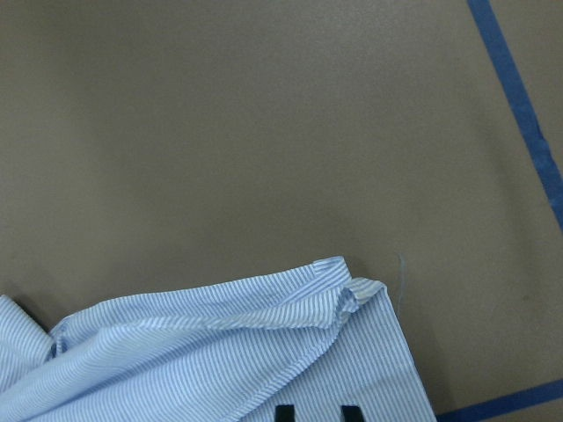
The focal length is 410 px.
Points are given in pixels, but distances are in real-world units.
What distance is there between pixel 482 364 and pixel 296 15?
0.729ft

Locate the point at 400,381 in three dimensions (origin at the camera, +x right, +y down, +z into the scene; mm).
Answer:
(64, 94, 221)

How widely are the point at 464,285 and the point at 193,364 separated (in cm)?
16.0

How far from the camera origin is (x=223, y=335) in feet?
0.77

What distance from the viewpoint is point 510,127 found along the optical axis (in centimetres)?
21.5

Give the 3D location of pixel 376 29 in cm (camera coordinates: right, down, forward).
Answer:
(5.2, -10.0, 22.6)

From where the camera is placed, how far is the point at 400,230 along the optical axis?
22.8 cm

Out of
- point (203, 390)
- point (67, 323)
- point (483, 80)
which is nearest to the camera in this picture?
point (483, 80)

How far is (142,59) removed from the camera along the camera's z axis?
0.25m

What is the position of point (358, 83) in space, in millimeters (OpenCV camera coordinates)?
(43, -71, 229)

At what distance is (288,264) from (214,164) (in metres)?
0.07

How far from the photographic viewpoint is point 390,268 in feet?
0.76

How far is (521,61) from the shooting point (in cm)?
21.3

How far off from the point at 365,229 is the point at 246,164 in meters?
0.08

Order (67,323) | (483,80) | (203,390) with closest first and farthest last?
(483,80) < (203,390) < (67,323)

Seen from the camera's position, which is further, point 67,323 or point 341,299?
point 67,323

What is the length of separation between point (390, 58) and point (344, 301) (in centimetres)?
13.7

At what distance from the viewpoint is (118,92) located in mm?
256

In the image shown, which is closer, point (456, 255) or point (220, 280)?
point (456, 255)

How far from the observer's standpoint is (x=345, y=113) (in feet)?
0.76

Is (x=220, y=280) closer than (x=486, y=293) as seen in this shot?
No

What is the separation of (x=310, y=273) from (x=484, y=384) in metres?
0.11

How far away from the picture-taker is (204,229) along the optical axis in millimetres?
249
